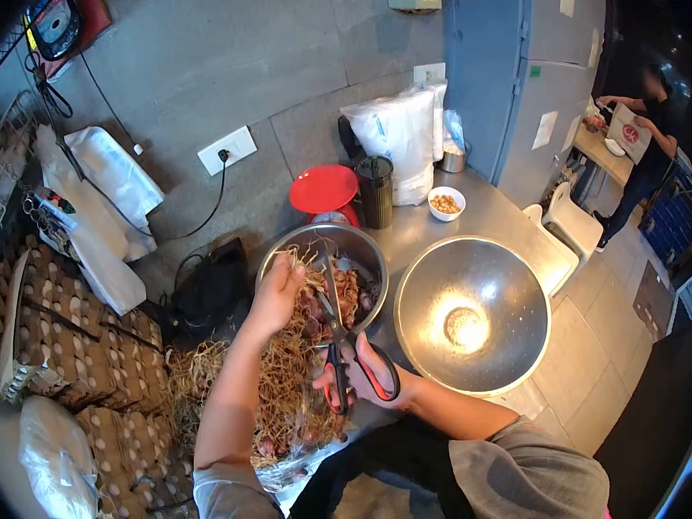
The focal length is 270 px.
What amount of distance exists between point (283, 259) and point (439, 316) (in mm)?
404

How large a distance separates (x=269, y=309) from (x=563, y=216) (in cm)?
170.0

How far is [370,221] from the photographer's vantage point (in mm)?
730

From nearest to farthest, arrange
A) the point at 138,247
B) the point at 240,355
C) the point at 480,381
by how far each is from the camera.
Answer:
1. the point at 240,355
2. the point at 480,381
3. the point at 138,247

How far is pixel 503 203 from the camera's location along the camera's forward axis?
2.488 feet

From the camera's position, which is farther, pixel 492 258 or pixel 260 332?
pixel 492 258

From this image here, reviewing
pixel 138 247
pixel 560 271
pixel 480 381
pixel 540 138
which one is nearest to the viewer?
pixel 480 381

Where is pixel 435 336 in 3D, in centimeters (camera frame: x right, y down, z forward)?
(20.4, 17.3, 56.1)

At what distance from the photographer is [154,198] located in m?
0.410

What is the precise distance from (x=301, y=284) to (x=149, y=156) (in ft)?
1.437

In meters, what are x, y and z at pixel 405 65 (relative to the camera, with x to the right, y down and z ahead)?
(0.159, -0.515, 0.555)

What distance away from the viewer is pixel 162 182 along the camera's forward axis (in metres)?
0.469

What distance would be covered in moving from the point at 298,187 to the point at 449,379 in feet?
1.830

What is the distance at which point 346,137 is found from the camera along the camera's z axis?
2.086 feet

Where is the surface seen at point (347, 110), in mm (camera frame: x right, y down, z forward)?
(5, -357, 565)

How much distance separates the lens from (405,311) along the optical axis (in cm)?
57.2

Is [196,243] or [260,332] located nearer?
[260,332]

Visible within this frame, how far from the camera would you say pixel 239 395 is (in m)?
0.278

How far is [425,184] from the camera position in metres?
0.717

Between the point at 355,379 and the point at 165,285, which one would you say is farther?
the point at 165,285

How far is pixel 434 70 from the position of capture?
1.952ft

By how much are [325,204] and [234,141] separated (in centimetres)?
28.1

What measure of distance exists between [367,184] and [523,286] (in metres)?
0.448
